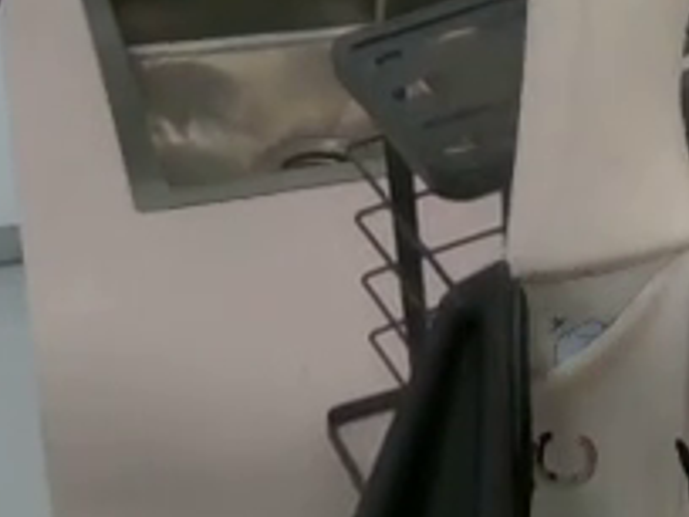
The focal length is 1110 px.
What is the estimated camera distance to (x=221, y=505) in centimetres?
45.6

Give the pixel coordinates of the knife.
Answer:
(596, 130)

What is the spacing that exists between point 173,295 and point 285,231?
7.4 cm

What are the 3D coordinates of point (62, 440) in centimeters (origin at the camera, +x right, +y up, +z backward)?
(-11.9, -8.0, -50.2)

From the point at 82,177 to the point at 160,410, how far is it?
22.7 cm

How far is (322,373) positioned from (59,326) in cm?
13.9

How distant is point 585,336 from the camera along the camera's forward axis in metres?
0.110

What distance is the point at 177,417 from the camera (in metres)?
0.502

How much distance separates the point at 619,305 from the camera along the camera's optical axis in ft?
0.358

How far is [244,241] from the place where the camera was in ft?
2.017

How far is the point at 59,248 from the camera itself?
2.064 ft

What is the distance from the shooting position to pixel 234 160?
68.9 centimetres

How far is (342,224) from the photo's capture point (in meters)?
0.622

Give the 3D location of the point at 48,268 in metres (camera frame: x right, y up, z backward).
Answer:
(-0.151, -0.007, -0.615)
